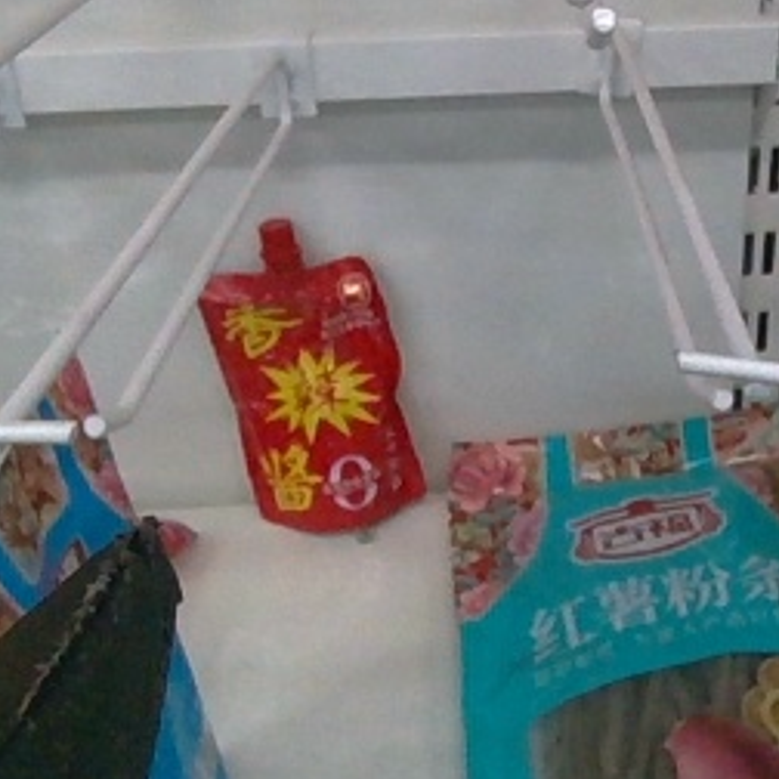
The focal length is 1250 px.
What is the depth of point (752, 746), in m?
0.494
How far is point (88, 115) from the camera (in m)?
0.584
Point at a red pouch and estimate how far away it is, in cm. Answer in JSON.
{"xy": [298, 412], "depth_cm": 66.0}
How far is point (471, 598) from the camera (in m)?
0.621
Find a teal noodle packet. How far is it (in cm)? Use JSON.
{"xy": [709, 771], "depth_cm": 48.3}
